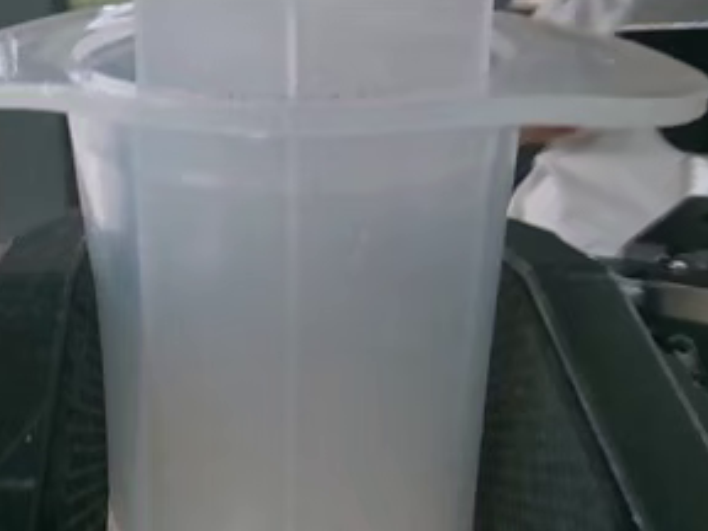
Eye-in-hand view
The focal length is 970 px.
1. Please compute the straight-line distance between the surface at <153, 345> and the surface at <701, 271>. Measure in mm.
About 131 millimeters.
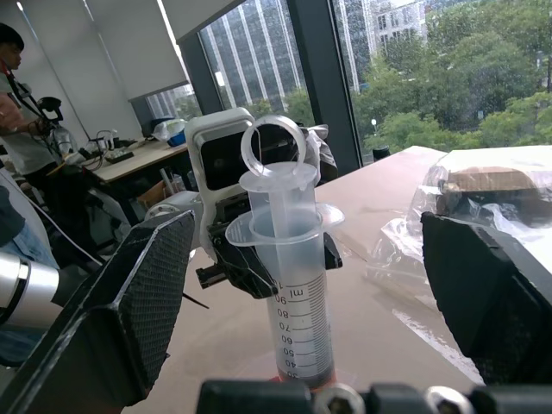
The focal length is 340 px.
2. Please compute the straight-line distance between the surface at <508, 325> and the surface at <514, 274>. Measure in mm.
About 10 millimeters.
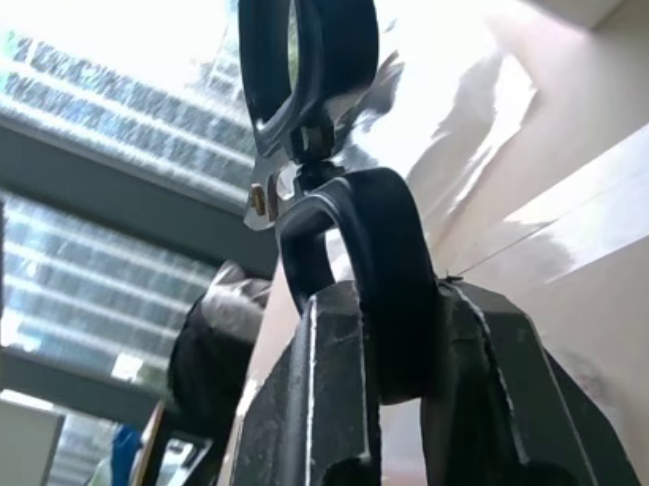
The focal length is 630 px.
3. Please compute the straight-line distance between the surface at <485, 333> and the surface at <390, 193>. Measure in mm.
About 27 millimeters.
